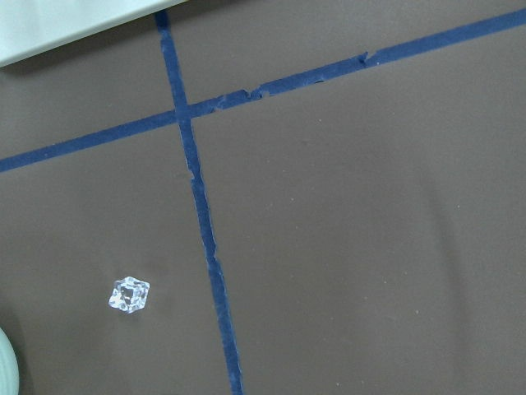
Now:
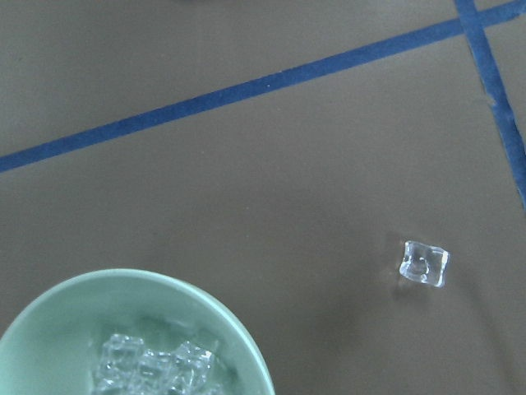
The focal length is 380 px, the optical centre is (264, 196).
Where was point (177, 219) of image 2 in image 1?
out of view
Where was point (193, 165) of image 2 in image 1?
out of view
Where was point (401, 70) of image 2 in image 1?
[133, 148]
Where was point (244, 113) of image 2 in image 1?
[28, 175]
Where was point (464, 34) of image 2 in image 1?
[177, 122]
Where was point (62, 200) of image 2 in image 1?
out of view
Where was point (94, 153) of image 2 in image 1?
out of view
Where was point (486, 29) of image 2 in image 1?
[192, 119]
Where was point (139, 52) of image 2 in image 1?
out of view
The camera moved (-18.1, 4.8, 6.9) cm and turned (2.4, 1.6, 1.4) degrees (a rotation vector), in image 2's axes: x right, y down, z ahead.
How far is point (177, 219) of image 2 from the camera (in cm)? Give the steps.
Match in image 1: out of view, so can't triangulate
Depth by eye ≈ 22.2 cm
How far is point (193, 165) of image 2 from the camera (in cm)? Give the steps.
Match in image 1: out of view, so can't triangulate
Depth by eye ≈ 22.4 cm
